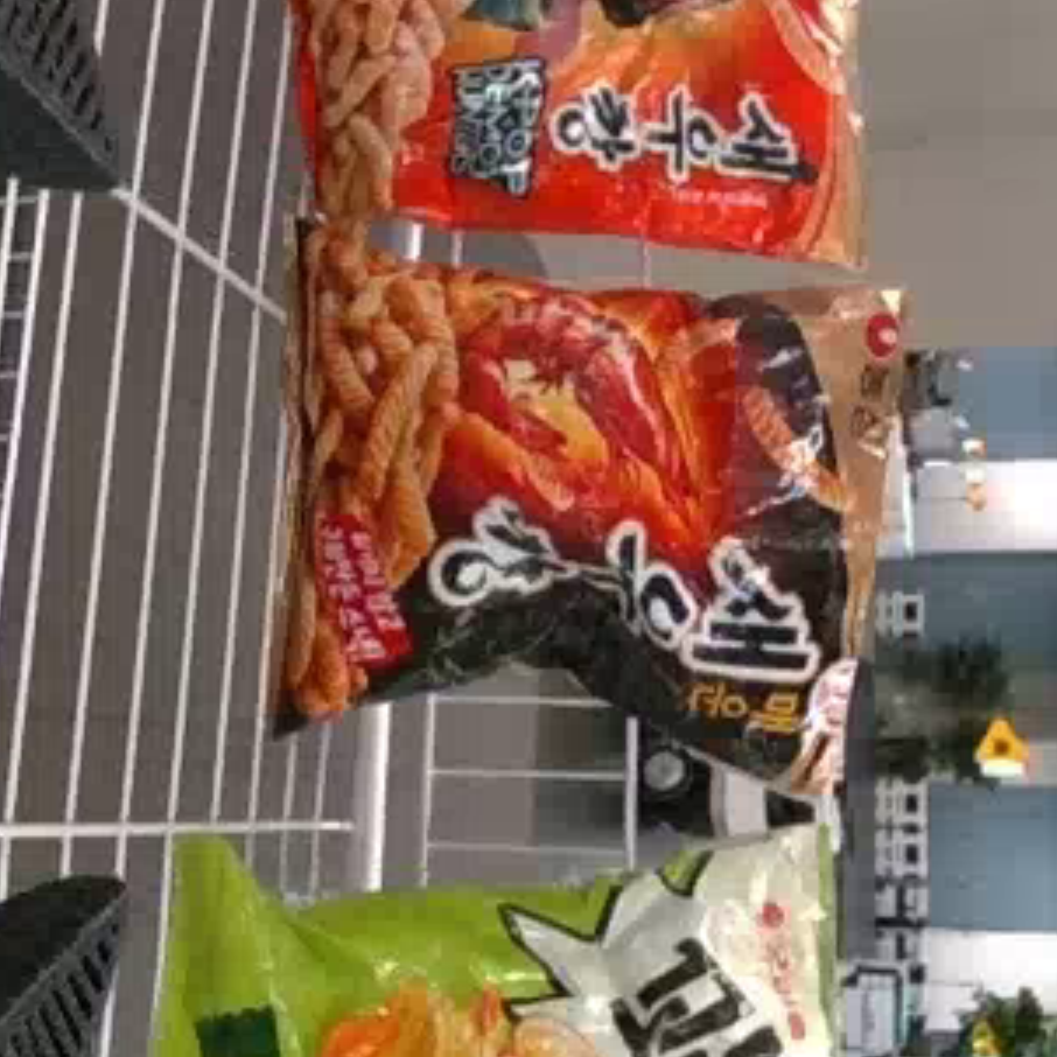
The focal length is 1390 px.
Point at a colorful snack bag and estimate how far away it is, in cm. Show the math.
Location: (617, 484)
Opposite edges: (291, 476), (874, 544)
Span in pixels = sqrt((874 - 291)^2 + (544 - 476)^2) = 587 px
Real span ≈ 18.8 cm
Depth = focal length * real span / span in pixels = 1390 * 18.8 / 587 = 44.5 cm
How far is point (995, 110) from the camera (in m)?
1.588
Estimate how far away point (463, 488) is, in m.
0.417
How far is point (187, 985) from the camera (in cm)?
36.9
